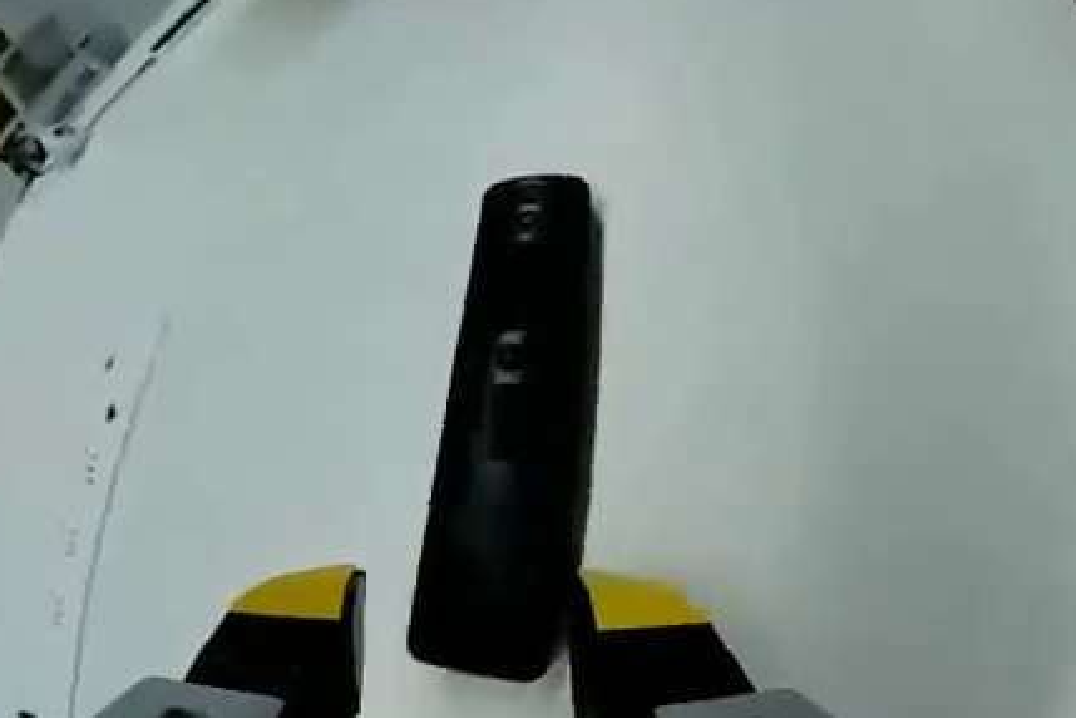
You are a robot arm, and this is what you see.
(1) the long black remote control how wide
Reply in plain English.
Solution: Roughly 4 centimeters.
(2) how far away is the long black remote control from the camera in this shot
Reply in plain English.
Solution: It's roughly 12 centimeters from the lens.
